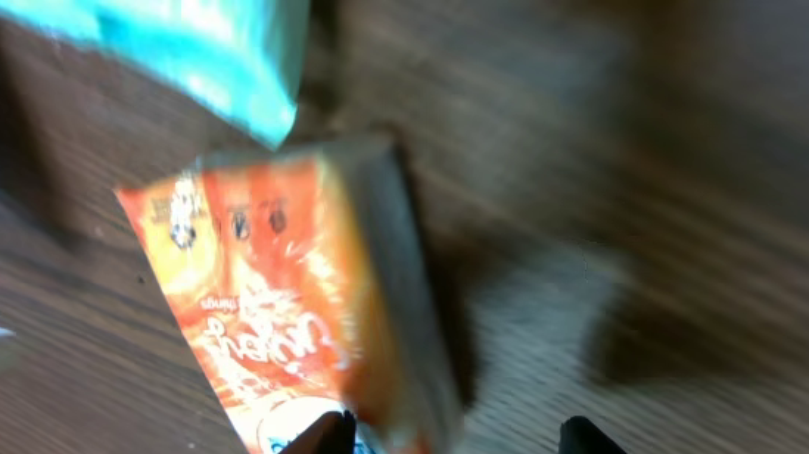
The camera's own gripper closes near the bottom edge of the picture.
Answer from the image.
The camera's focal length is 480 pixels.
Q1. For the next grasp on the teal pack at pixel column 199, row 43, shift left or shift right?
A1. left

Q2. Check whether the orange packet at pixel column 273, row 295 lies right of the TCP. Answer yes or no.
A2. no

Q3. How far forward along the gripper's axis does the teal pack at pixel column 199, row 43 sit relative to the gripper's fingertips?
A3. 0.009m

